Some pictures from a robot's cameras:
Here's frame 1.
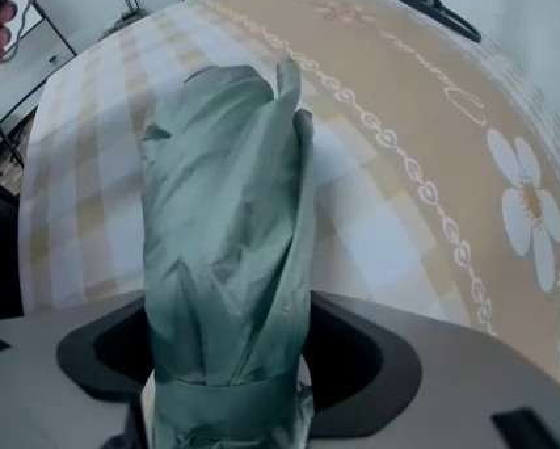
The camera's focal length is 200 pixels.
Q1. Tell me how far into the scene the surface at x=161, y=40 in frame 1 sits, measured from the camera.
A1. 150 mm.

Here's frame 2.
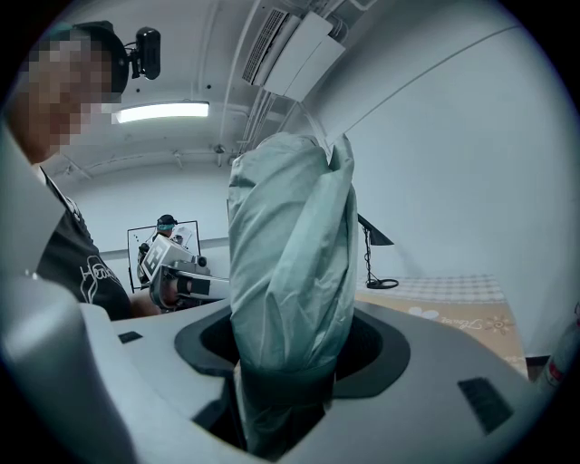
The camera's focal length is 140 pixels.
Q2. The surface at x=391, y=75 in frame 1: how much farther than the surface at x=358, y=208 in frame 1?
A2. 32 mm.

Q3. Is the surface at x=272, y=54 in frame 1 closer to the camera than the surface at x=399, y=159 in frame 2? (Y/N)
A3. Y.

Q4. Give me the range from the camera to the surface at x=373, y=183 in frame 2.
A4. 1014 mm.

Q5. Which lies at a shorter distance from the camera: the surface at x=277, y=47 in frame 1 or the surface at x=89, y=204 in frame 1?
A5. The surface at x=89, y=204 in frame 1.

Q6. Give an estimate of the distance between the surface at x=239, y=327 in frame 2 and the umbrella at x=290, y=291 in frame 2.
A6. 41 mm.

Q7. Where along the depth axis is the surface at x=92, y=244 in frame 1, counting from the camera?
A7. 102 mm.

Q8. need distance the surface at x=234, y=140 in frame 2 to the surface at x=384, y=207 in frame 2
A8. 2634 mm.

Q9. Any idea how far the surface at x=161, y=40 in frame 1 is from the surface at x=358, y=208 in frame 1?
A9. 284 mm.

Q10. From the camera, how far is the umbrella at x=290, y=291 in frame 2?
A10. 68 mm.

